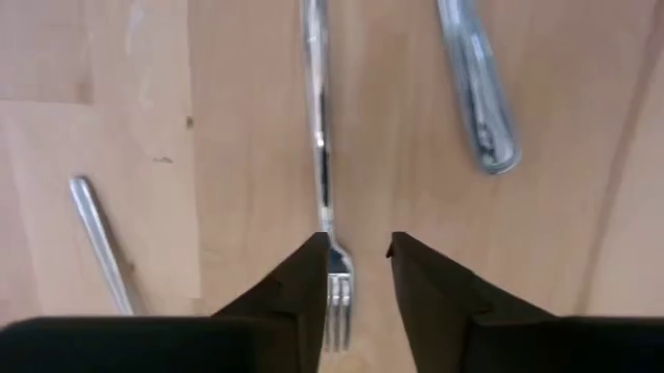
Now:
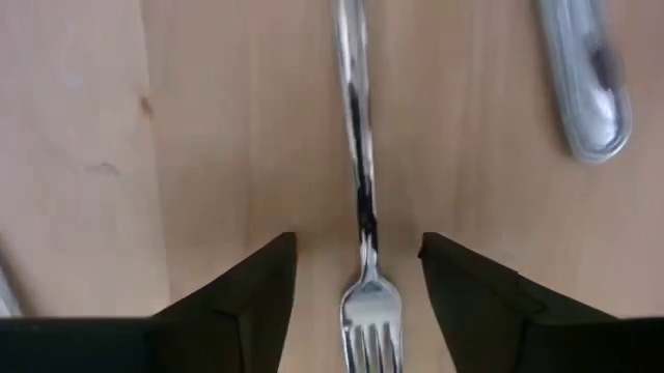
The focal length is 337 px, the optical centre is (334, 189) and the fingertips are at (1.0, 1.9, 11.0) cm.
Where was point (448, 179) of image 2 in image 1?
[388, 179]
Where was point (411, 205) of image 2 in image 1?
[360, 194]
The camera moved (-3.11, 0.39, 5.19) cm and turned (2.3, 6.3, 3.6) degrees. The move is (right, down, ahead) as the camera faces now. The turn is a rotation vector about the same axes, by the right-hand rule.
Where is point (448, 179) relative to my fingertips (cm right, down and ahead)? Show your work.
In image 1: (388, 179)
Lens distortion: small
With the camera's turn undone = (388, 179) rotated by (-2.3, -6.3, -3.6) degrees = (350, 190)
Parallax in x = 350 − 448 = -98 px
Pixels from centre = 350 − 334 = 16 px
Depth = (focal length × move right − pixels from centre × move ahead) ÷ parallax = (337 × (-3.11) − 16 × 5.19) ÷ (-98) = (-1048.07 − 83.04) ÷ (-98) = -1131.11 ÷ (-98) = 11.5 cm
Right of the camera = (x − centre x) × depth ÷ focal length = (448 − 334) × 11.5 ÷ 337 = 3.9 cm
Down from the camera = (y − centre y) × depth ÷ focal length = (179 − 189) × 11.5 ÷ 337 = -0.3 cm
Offset = (right, down, depth) − fingertips = (3.9, -0.3, 11.5) − (1.0, 1.9, 11.0) = (2.9, -2.2, 0.5) cm
Is that point where the fingertips would close? no
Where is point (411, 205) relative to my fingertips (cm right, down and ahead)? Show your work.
In image 1: (360, 194)
Lens distortion: small
With the camera's turn undone = (360, 194) rotated by (-2.3, -6.3, -3.6) degrees = (324, 207)
Parallax in x = 324 − 411 = -87 px
Pixels from centre = 324 − 334 = -10 px
Depth = (focal length × move right − pixels from centre × move ahead) ÷ parallax = (337 × (-3.11) − (-10) × 5.19) ÷ (-87) = (-1048.07 − (-51.9)) ÷ (-87) = -996.17 ÷ (-87) = 11.5 cm
Right of the camera = (x − centre x) × depth ÷ focal length = (411 − 334) × 11.5 ÷ 337 = 2.6 cm
Down from the camera = (y − centre y) × depth ÷ focal length = (205 − 189) × 11.5 ÷ 337 = 0.5 cm
Offset = (right, down, depth) − fingertips = (2.6, 0.5, 11.5) − (1.0, 1.9, 11.0) = (1.6, -1.4, 0.5) cm
Is that point where the fingertips would close? maybe
